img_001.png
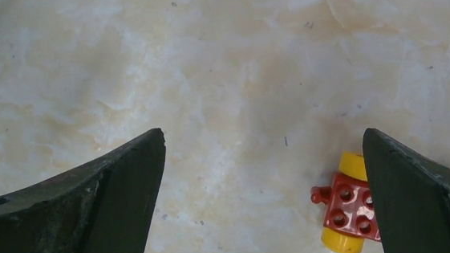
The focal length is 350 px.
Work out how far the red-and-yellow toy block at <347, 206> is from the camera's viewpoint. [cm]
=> about 21.2 cm
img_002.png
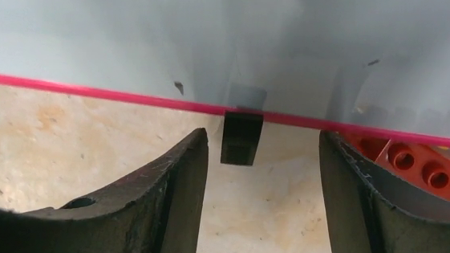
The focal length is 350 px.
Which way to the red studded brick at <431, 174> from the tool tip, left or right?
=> right
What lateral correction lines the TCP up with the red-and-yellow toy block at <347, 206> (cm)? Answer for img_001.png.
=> 4.9 cm to the right
